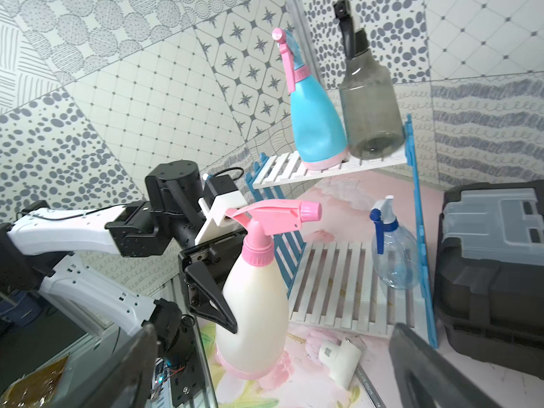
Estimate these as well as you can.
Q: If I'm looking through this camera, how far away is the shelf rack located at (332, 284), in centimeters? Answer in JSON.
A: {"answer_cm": 55.9}
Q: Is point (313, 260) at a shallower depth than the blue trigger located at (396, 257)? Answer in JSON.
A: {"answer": false}
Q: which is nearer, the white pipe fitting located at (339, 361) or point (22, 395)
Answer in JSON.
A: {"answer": "white pipe fitting located at (339, 361)"}
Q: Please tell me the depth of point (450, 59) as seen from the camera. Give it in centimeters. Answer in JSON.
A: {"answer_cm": 50.5}
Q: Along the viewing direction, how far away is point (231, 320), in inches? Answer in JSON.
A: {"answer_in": 9.9}
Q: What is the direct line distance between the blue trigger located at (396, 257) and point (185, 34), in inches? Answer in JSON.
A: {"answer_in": 28.6}
